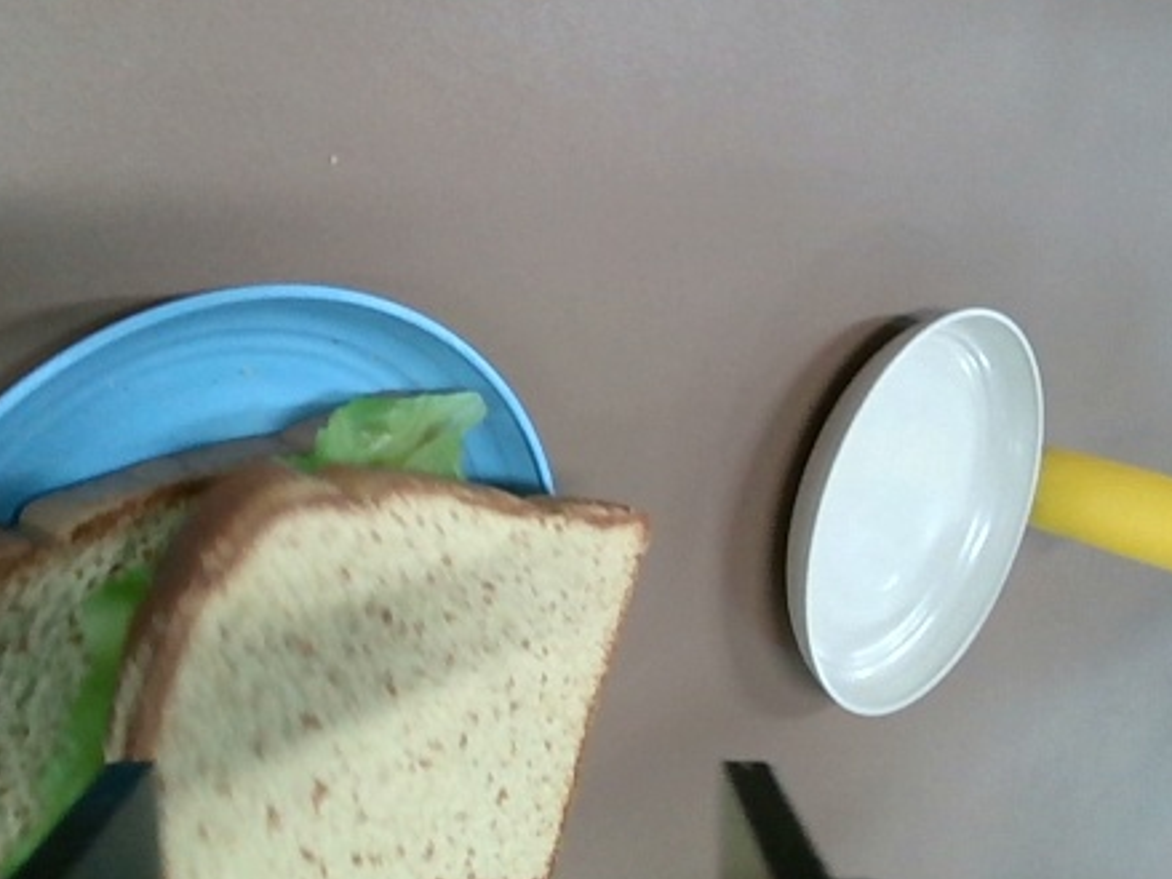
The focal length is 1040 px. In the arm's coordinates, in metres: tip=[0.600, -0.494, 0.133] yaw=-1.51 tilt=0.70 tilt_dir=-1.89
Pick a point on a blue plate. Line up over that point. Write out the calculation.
Blue plate: pixel (228, 362)
Spot straight below the gripper: (228, 595)
Error right in the image ≈ 0.025 m
Error up in the image ≈ 0.038 m
Image right, in the arm's axes = (cos(yaw), sin(yaw)) = (cos(-1.51), sin(-1.51)) = (0.061, -0.998)
Image up, in the arm's axes = (-sin(yaw), cos(yaw)) = (0.998, 0.061)
Move = error right × image right + error up × image up = 0.025 × (0.061, -0.998) + 0.038 × (0.998, 0.061) = (0.039, -0.023) m
Goal = tip + move = (0.600, -0.494) + (0.039, -0.023) = (0.639, -0.517) m
Distance to move = √(0.039² + (-0.023)²) = 0.045 m
Lined up to begin with (within 0.02 m)? 0.045 ≥ 0.02, so no
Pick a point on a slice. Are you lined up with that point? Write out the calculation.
Slice: pixel (372, 653)
Spot straight below the gripper: (228, 595)
Error right in the image ≈ 0.033 m
Error up in the image ≈ -0.026 m
Image right, in the arm's axes = (cos(yaw), sin(yaw)) = (cos(-1.51), sin(-1.51)) = (0.061, -0.998)
Image up, in the arm's axes = (-sin(yaw), cos(yaw)) = (0.998, 0.061)
Move = error right × image right + error up × image up = 0.033 × (0.061, -0.998) + (-0.026) × (0.998, 0.061) = (-0.024, -0.035) m
Goal = tip + move = (0.600, -0.494) + (-0.024, -0.035) = (0.576, -0.529) m
Distance to move = √((-0.024)² + (-0.035)²) = 0.042 m
Lined up (within 0.02 m)? 0.042 ≥ 0.02, so no
